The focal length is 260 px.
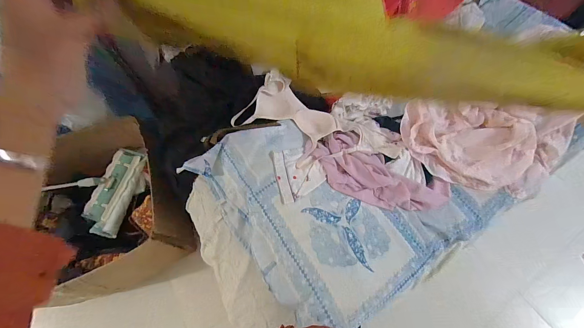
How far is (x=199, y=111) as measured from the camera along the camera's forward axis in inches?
33.02

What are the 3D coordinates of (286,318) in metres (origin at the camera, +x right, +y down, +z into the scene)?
(-0.012, 0.356, 0.601)

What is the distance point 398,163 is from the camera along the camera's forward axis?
759mm

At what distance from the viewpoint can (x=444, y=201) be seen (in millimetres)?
757

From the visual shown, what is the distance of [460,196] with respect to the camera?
0.770 metres

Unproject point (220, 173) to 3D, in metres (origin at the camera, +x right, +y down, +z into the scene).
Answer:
(-0.197, 0.026, 0.720)

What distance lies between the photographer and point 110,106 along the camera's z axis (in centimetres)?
112.3

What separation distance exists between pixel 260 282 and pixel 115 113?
100.7 centimetres

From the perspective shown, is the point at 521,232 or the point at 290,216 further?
the point at 521,232

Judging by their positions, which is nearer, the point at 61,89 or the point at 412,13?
the point at 412,13

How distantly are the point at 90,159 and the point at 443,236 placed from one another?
4.482ft

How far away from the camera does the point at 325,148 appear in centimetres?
75.7

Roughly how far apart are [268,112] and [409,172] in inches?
18.20

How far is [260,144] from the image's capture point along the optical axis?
0.733 meters

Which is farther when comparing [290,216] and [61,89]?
[61,89]

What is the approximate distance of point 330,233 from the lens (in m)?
0.630

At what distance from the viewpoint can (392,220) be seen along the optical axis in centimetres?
69.0

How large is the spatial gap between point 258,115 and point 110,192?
84.3 cm

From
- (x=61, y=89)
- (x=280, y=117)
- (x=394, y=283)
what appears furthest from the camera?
(x=61, y=89)

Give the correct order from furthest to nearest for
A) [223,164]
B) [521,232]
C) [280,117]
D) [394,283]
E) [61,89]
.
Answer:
[521,232] > [61,89] > [280,117] > [223,164] > [394,283]

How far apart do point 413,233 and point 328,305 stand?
0.315m

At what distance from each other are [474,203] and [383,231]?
323mm

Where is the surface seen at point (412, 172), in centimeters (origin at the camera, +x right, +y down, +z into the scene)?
(35.9, 2.4, 77.7)
